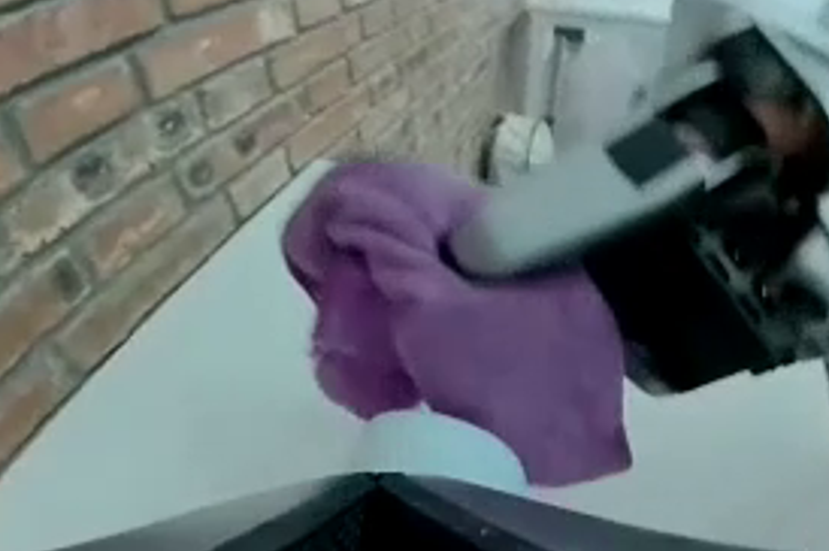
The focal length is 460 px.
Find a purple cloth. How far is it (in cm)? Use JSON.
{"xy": [524, 358], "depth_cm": 12.9}
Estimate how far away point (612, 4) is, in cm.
160.0
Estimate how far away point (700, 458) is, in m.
0.284
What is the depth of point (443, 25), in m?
1.018
